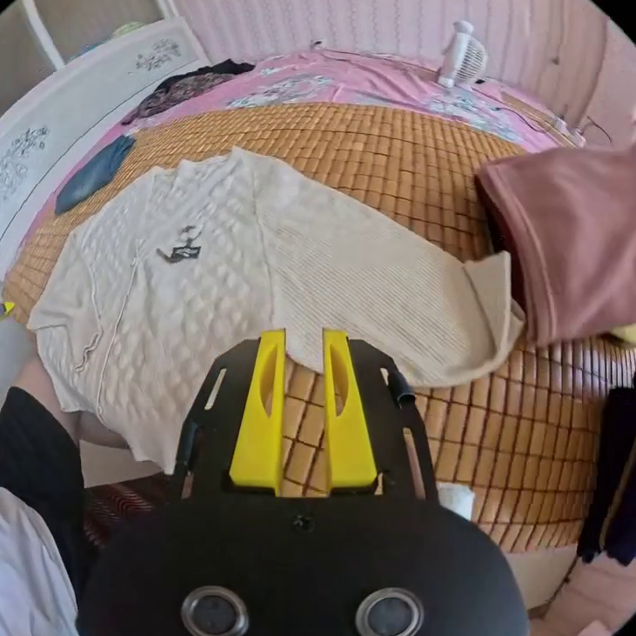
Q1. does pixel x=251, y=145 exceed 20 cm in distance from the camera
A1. yes

